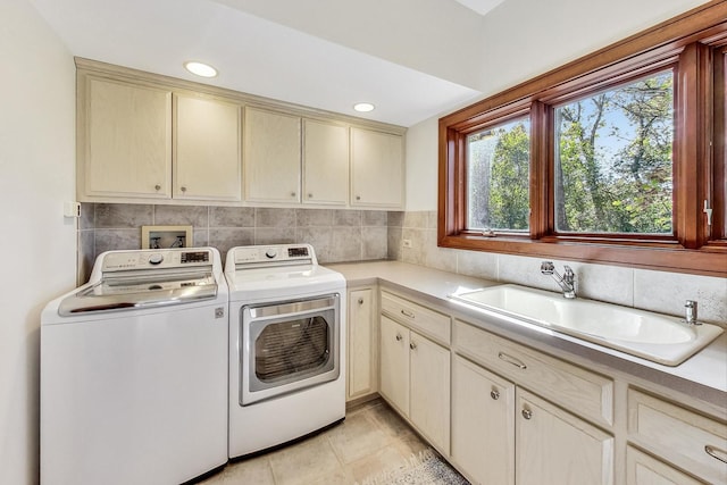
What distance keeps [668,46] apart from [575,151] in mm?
518

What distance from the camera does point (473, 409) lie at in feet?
4.48

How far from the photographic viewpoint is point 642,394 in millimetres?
828

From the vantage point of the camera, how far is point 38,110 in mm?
1219

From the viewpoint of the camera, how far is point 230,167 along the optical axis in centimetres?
192

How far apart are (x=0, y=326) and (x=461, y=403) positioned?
1.80 m

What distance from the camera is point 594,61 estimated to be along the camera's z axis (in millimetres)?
1391

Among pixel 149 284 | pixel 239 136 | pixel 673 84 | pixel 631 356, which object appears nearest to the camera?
pixel 631 356

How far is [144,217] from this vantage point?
6.32 feet

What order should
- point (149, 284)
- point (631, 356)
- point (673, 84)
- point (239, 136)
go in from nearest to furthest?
1. point (631, 356)
2. point (673, 84)
3. point (149, 284)
4. point (239, 136)

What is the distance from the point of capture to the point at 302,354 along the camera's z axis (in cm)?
176

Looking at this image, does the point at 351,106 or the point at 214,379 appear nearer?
the point at 214,379

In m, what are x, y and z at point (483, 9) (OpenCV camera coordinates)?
(0.74, -1.44, 1.87)

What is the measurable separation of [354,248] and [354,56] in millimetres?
1569

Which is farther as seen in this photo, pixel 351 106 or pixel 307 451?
pixel 351 106

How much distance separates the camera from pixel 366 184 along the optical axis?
2447mm

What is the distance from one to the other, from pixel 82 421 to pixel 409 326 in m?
1.53

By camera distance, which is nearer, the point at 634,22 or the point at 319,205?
the point at 634,22

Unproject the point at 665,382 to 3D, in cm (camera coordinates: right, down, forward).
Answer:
(77, 36, 77)

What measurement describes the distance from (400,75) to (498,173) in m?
0.92

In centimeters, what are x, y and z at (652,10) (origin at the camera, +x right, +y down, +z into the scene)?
(116, -93, 121)

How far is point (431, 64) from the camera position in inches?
65.5

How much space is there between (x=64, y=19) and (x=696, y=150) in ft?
8.43
